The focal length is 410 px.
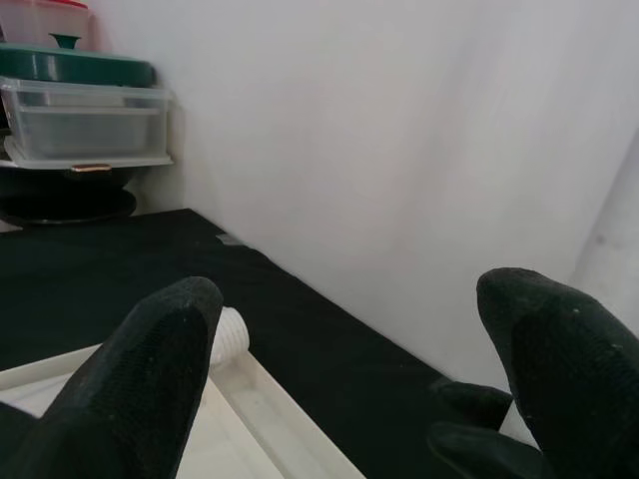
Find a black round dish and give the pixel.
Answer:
[61, 200]

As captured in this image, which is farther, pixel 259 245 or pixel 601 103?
pixel 259 245

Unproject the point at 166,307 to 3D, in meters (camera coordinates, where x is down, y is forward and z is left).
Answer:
(0.013, 0.077, 0.030)

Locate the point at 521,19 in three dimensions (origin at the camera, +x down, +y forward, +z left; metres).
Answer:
(-0.215, 0.398, -0.191)

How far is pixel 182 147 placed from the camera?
3.065ft

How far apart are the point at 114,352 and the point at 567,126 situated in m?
0.436

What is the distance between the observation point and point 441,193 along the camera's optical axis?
1.631 ft

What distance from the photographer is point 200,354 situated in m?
0.082

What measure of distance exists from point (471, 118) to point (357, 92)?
0.561ft

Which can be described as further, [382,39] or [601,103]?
[382,39]

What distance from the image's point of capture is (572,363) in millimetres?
69

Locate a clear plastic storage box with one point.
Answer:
(85, 126)

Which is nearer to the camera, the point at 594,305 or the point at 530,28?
the point at 594,305

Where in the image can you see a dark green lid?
[75, 67]

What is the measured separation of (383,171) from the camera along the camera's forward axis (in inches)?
21.70

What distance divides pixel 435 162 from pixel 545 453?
44.9cm

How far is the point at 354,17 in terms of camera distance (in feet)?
1.757

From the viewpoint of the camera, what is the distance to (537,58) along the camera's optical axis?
1.297ft

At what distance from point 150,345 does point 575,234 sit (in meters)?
0.430

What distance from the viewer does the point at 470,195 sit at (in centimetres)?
47.1
